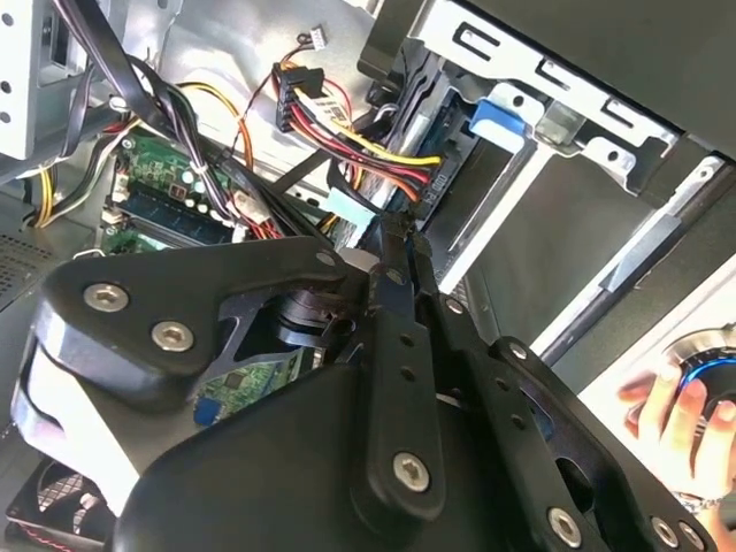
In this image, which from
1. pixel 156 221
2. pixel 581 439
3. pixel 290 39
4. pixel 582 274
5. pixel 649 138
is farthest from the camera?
pixel 156 221

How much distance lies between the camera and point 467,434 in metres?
0.084

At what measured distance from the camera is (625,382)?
0.410 m

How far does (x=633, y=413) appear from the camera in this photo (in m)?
0.400

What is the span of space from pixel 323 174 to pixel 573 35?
0.214m

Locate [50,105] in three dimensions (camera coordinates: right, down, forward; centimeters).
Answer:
(-14.6, -7.8, 20.9)

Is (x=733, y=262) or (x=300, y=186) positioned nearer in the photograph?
(x=733, y=262)

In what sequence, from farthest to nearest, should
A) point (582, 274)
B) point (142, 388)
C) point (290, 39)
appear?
point (290, 39)
point (582, 274)
point (142, 388)

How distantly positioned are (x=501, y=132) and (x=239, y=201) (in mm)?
169

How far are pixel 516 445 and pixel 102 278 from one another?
0.239 feet

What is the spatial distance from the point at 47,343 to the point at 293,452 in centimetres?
3.9

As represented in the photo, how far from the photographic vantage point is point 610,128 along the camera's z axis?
128mm

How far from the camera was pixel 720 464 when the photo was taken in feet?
1.153

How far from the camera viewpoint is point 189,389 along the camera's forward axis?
69mm

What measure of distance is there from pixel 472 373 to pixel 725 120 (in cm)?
9.9

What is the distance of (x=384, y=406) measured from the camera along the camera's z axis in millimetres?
71

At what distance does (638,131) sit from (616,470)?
0.092m

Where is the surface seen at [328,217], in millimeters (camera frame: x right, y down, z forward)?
(-21, -32, 261)

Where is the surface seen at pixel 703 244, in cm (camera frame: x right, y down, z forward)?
(10.4, -0.9, 13.9)

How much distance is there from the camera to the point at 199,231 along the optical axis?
0.303 metres

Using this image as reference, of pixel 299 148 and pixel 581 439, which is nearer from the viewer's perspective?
pixel 581 439

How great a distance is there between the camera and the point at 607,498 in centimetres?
8.5
